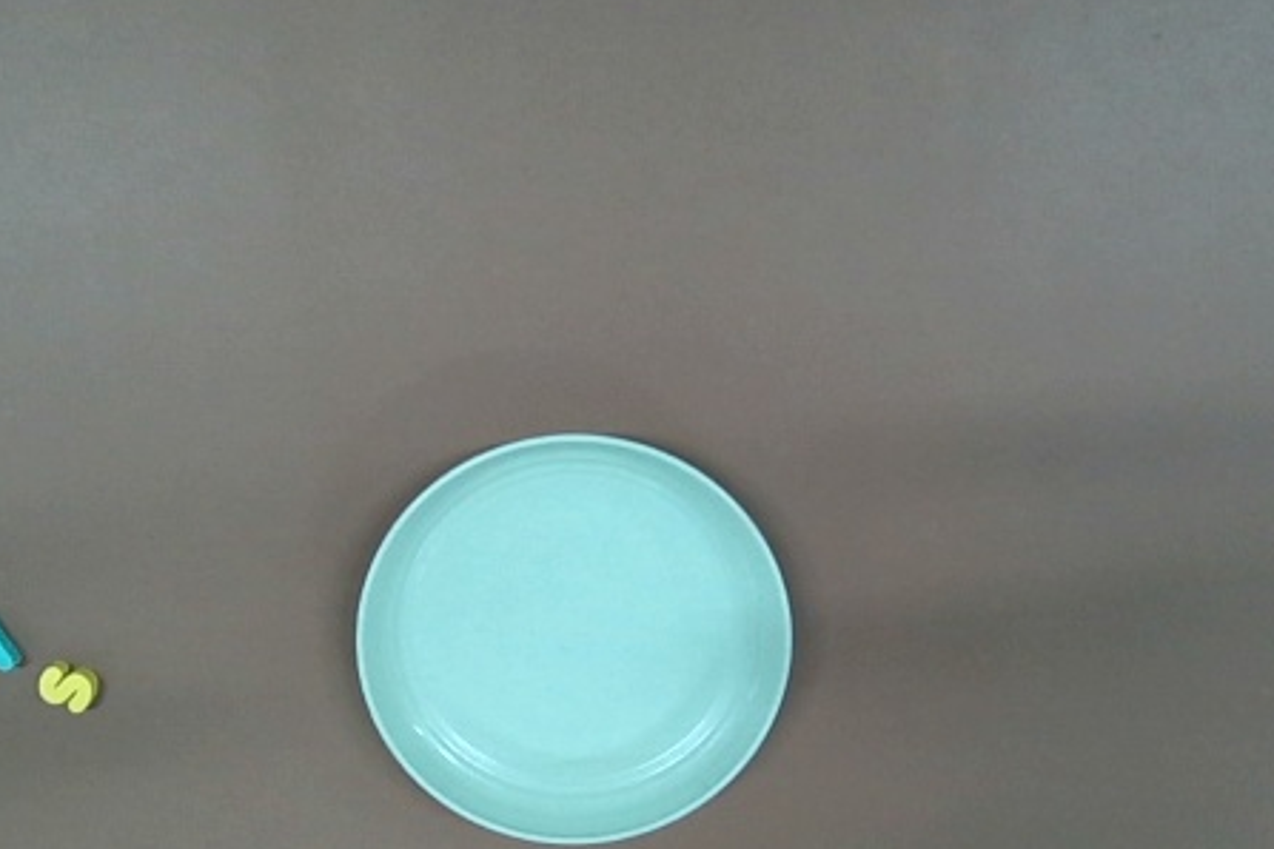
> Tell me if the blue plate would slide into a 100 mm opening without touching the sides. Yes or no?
no
